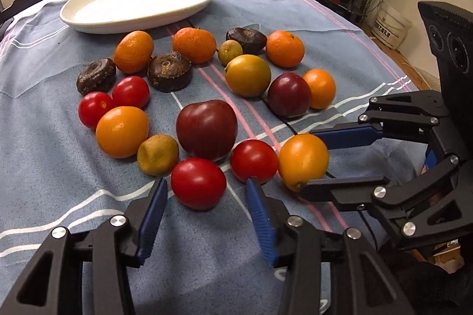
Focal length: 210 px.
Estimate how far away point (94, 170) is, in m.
0.123
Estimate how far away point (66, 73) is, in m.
0.181
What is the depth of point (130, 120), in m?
0.126
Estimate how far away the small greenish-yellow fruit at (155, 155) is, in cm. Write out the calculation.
Physical size ≈ 2.6 cm
Edges: (137, 155), (179, 155)
Apparent size = 179 - 137 = 42 px
Distance from the camera = focal length · physical size / apparent size = 210 · 2.6 / 42 = 13.0 cm
